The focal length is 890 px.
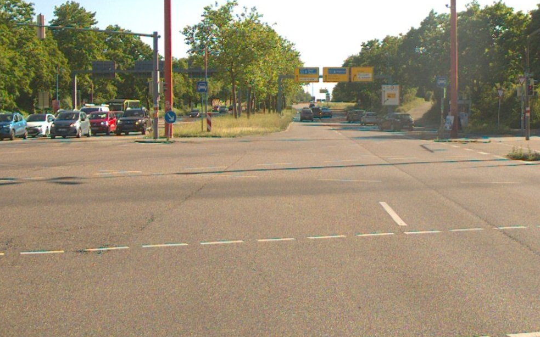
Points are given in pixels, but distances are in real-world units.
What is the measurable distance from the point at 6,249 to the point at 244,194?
6.62 meters

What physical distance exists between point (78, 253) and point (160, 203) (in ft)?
16.5

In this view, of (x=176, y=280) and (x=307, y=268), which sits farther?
(x=307, y=268)

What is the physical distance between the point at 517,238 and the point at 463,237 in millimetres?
709

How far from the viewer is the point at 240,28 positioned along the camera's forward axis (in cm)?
7922

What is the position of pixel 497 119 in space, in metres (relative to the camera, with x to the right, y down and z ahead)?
(19.60, -3.99, 75.55)

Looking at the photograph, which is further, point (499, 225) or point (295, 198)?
point (295, 198)

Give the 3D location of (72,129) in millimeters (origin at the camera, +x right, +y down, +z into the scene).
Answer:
(-11164, -2150, 50672)

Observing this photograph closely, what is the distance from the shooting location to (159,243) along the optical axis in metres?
10.8

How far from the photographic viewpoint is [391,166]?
2490 cm

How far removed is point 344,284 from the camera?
814cm

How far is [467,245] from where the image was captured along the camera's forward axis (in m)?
10.7

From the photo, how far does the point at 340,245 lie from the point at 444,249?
1.22 meters

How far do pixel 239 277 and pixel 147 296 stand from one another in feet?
3.88

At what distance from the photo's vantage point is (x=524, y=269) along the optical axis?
895 centimetres

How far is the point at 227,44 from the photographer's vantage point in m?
78.6

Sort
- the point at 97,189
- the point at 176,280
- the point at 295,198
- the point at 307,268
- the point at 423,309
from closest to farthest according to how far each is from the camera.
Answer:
the point at 423,309 < the point at 176,280 < the point at 307,268 < the point at 295,198 < the point at 97,189

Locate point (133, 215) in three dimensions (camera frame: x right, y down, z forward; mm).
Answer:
(-2014, 662, 13290)

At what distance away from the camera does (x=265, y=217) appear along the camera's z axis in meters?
13.1

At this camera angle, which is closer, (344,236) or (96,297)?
(96,297)

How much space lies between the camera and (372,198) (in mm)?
15701

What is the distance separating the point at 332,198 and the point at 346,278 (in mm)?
7554

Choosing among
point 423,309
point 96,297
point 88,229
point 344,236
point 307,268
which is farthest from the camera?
point 88,229
